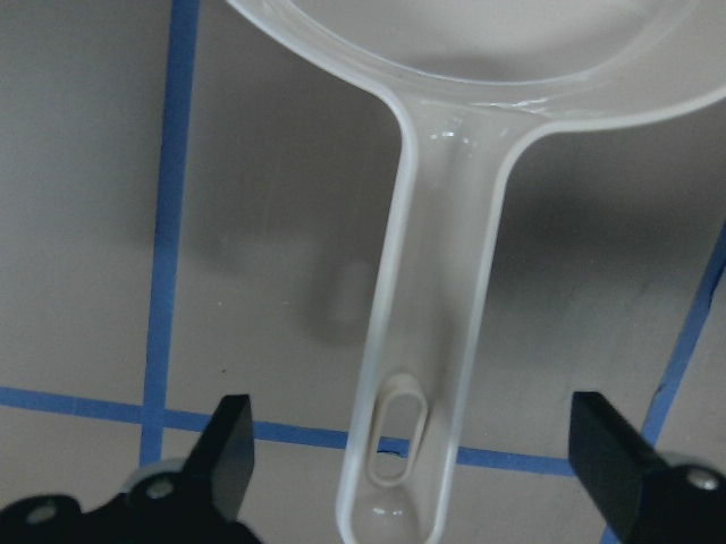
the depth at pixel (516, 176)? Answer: 0.220 m
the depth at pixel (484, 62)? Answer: 0.201 m
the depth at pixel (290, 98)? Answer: 0.205 m
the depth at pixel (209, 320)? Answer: 0.230 m
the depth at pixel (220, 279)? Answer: 0.225 m
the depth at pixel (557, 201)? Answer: 0.224 m
